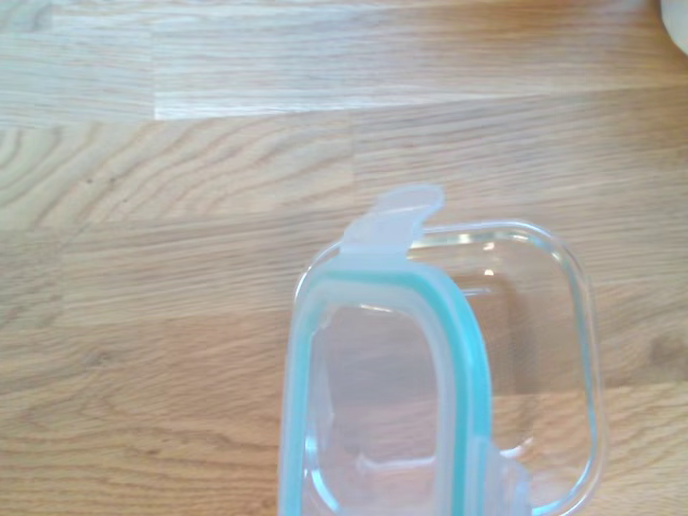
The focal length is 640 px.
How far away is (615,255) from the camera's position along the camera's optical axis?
0.332 meters

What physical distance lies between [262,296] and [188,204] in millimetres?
60

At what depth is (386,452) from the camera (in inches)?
12.49

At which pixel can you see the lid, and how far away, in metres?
[375,409], 0.320 metres

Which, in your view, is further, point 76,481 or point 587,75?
point 587,75

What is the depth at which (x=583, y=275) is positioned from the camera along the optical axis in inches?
12.98

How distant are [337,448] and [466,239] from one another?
0.124m

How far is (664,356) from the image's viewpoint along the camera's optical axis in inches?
12.91

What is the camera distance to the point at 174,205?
329mm

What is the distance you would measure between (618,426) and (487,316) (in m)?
0.084

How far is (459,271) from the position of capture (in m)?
0.328

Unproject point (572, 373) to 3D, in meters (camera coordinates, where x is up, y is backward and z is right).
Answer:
(-0.056, -0.325, 0.110)

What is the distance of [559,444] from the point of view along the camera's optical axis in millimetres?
323

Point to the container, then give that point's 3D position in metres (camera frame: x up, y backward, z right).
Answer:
(547,323), at (-0.031, -0.327, 0.098)

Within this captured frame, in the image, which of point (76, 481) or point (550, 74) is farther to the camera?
point (550, 74)

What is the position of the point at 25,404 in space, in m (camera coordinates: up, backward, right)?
(-0.070, -0.319, -0.161)

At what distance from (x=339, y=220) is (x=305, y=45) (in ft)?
0.306

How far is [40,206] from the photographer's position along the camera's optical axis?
1.073ft
